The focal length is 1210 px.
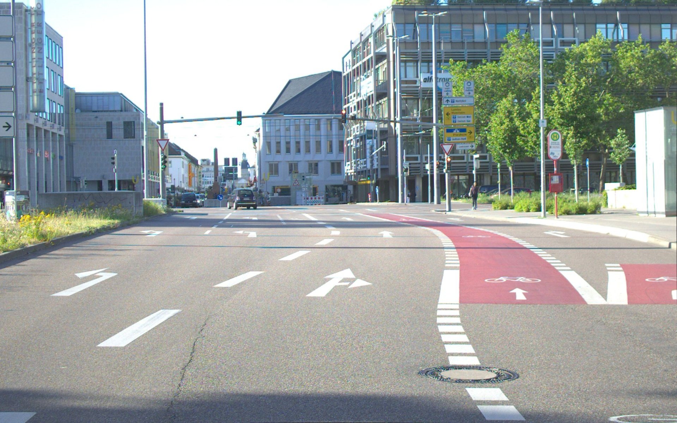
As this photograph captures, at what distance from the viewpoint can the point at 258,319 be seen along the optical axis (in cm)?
1297

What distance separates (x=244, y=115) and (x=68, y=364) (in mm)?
60539

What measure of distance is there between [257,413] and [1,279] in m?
10.6

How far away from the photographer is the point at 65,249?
2456cm

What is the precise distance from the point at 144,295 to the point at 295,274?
377 centimetres

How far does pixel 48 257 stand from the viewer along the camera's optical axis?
22.2 metres

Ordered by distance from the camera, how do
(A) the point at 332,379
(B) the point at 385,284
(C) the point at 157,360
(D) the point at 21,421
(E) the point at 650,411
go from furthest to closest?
(B) the point at 385,284 → (C) the point at 157,360 → (A) the point at 332,379 → (E) the point at 650,411 → (D) the point at 21,421

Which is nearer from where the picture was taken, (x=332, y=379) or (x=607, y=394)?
(x=607, y=394)

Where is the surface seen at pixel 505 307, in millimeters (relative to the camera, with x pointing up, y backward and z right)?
(-1167, -14177, 1985)

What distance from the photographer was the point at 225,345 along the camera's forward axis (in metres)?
11.1

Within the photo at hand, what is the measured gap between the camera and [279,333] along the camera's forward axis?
11.9 m

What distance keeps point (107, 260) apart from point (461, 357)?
12.3 meters

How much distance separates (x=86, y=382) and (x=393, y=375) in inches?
93.4

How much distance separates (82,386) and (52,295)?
673 centimetres

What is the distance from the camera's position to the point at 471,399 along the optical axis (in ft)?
28.1

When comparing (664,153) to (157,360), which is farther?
(664,153)

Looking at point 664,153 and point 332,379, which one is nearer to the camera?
point 332,379

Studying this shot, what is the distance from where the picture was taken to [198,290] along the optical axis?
16031 millimetres

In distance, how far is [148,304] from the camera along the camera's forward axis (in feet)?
47.1

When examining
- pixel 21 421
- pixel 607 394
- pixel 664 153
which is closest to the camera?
pixel 21 421

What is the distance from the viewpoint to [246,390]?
8796 mm

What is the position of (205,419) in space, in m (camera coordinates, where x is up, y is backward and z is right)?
(-1.35, -7.76, -0.84)

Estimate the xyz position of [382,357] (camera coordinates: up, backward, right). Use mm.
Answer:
(-1290, -10430, 397)
